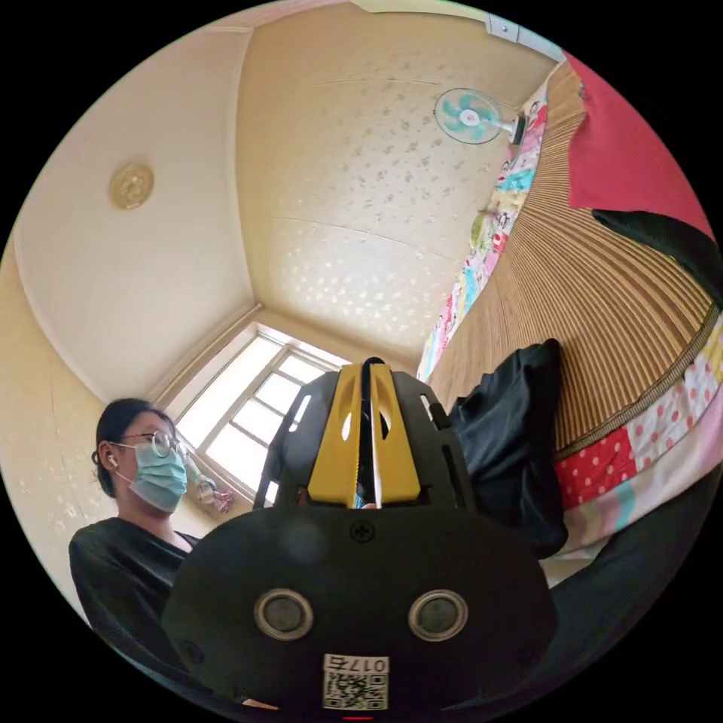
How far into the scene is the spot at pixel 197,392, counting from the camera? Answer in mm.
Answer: The depth is 2585 millimeters.
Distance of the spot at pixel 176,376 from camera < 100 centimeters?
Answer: No
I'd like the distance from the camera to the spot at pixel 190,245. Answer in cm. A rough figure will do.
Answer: It's about 180 centimeters away.
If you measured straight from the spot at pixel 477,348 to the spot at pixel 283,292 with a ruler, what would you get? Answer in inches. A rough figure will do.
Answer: Roughly 111 inches in a straight line.
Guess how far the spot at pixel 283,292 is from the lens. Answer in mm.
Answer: Roughly 2855 millimeters from the viewpoint.
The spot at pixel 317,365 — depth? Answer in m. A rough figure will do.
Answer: 3.01 meters, roughly.
